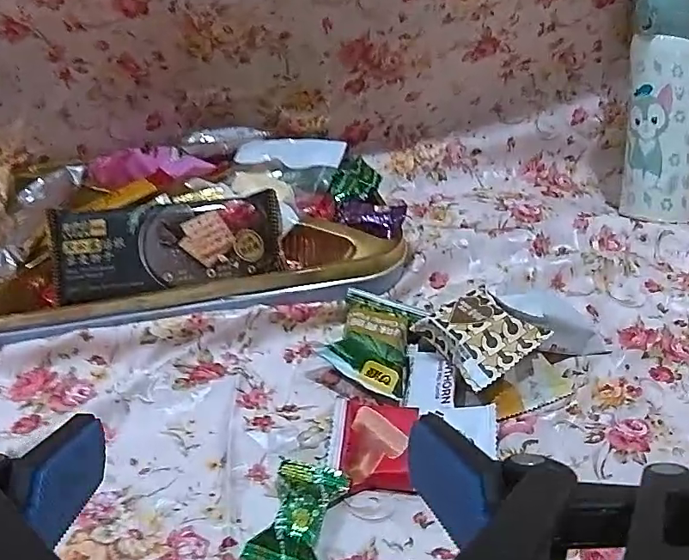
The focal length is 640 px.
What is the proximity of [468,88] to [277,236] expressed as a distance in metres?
0.24

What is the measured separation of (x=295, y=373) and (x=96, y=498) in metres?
0.13

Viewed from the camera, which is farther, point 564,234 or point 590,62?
point 590,62

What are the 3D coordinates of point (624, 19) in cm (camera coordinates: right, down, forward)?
(25.2, -22.5, 49.2)

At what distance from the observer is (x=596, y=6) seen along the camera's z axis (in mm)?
474

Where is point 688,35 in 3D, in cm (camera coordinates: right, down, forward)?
(28.4, -19.2, 43.7)

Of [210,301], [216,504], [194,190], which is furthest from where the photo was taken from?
[194,190]

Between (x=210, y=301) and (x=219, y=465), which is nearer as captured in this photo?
(x=219, y=465)

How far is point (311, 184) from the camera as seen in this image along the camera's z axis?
423mm

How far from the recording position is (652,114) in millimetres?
459

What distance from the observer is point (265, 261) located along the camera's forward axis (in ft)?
1.25

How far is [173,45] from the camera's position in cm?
44.6

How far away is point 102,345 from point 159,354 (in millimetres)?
34

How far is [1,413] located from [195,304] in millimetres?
128

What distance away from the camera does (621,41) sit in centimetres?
51.0

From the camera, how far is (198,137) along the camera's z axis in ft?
1.50

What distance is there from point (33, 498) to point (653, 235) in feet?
1.51

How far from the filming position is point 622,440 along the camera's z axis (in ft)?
1.01

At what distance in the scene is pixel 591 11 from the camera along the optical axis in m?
0.48

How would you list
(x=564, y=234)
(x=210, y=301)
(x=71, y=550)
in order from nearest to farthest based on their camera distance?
(x=71, y=550) < (x=210, y=301) < (x=564, y=234)

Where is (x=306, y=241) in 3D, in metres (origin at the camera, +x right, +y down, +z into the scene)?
(-0.023, -0.024, 0.396)

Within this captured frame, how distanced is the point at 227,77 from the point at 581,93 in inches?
12.11

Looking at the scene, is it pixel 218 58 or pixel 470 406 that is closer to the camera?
pixel 470 406
